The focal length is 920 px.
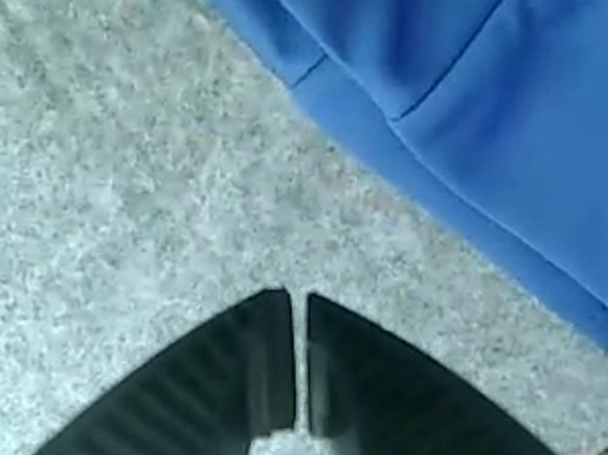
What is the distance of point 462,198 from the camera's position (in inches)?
7.78

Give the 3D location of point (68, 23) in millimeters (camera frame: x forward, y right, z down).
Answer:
(202, -52, -45)

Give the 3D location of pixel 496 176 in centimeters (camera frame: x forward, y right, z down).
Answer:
(19.4, 4.1, -1.1)

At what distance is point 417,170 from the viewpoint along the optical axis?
0.200 m

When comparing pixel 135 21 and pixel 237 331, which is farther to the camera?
pixel 135 21

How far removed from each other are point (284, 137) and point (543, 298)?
69mm

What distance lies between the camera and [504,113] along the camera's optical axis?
190 millimetres

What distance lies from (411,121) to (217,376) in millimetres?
92

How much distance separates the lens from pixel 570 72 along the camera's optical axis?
18.6 centimetres

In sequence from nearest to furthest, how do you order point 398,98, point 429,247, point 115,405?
point 115,405
point 398,98
point 429,247

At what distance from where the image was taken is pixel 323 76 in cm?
19.4

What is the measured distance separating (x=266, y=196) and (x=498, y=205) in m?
0.055

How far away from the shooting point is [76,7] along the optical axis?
201 mm

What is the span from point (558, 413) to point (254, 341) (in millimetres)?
131

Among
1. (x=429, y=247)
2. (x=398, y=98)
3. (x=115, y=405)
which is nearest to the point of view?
(x=115, y=405)

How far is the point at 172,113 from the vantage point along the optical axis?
8.23 inches

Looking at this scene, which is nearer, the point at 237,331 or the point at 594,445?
the point at 237,331

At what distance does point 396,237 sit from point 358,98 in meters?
0.039

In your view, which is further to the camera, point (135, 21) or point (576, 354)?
point (576, 354)

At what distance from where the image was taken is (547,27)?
18.4 centimetres

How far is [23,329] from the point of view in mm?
237

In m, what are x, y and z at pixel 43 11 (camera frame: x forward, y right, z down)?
(0.202, -0.057, -0.047)

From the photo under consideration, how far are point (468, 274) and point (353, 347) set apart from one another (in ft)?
0.335
